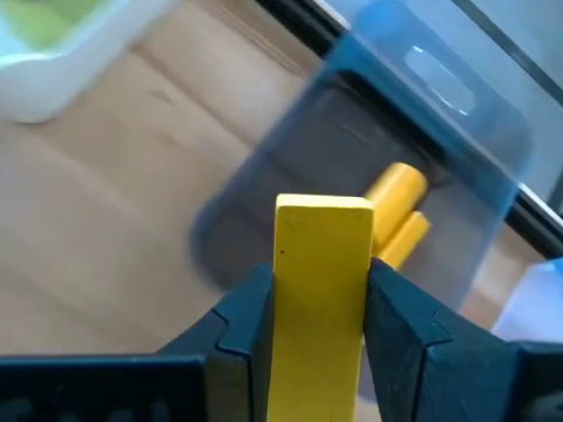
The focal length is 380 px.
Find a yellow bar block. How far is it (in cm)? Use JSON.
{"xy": [397, 191], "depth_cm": 26.3}
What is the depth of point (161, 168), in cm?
25.0
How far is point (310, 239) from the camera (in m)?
0.091
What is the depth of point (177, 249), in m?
0.245
